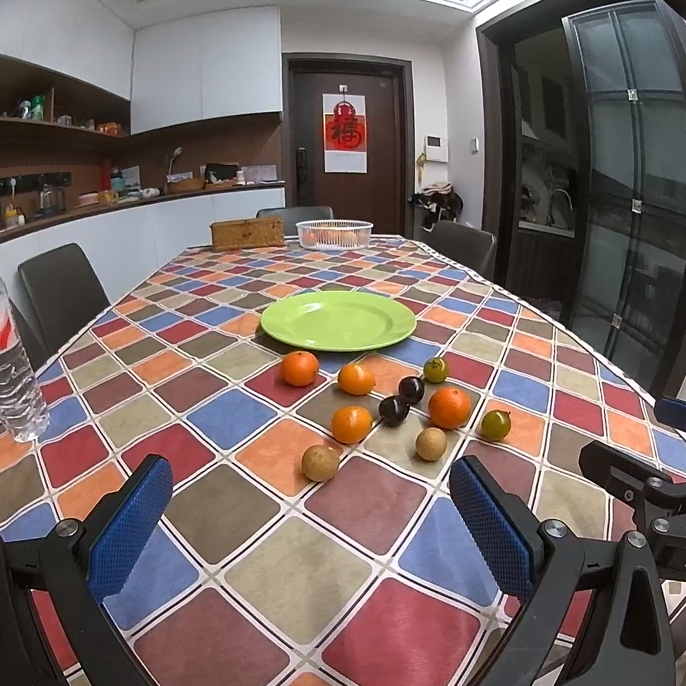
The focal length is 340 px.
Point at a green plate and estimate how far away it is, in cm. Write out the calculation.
Position in the image: (340, 322)
Edges: (261, 321), (415, 321)
Size in pixels = 415 - 261 = 154 px
Real size ≈ 21.6 cm
Depth = focal length × real size / size in pixels = 340 × 21.6 / 154 = 47.7 cm
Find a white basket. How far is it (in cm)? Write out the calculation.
Position in the image: (331, 235)
Edges: (298, 235), (370, 235)
Size in pixels = 370 - 298 = 72 px
Real size ≈ 23.6 cm
Depth = focal length × real size / size in pixels = 340 × 23.6 / 72 = 111.4 cm
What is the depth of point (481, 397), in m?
0.323
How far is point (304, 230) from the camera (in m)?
1.030
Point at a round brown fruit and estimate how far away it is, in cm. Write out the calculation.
Position in the image: (319, 460)
Edges: (301, 463), (339, 463)
Size in pixels = 339 - 301 = 38 px
Real size ≈ 2.7 cm
Depth = focal length × real size / size in pixels = 340 × 2.7 / 38 = 24.2 cm
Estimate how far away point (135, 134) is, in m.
1.605
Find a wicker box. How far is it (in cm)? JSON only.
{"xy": [261, 230], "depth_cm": 108.6}
